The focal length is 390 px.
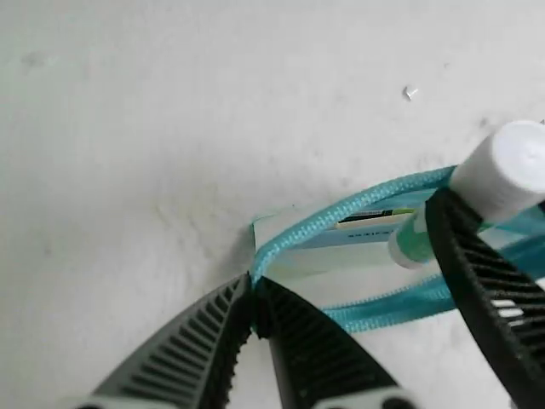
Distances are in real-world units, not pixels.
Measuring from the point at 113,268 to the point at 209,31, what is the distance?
0.206 metres

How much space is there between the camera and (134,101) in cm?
31.5

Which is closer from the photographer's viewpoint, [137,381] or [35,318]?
[137,381]

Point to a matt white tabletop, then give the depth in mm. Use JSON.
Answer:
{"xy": [171, 128], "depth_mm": 313}

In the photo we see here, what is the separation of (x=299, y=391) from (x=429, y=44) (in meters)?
0.321

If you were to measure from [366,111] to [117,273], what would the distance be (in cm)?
23.5

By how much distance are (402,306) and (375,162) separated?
0.179m

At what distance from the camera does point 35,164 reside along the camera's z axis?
30.8cm

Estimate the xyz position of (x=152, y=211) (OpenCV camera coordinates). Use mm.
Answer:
(-88, 10, 305)

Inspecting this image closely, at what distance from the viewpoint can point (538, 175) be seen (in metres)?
0.105

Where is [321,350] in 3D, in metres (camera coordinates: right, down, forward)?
(0.014, 0.036, 0.093)

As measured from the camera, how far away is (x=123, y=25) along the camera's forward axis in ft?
1.054

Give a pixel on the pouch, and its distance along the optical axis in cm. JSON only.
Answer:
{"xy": [341, 214], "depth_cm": 13.9}

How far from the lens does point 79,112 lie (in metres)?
0.313

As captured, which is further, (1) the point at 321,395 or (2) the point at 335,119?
(2) the point at 335,119

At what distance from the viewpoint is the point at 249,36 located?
32.2cm

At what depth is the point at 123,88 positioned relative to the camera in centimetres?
31.6

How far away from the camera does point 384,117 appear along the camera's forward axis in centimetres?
31.6
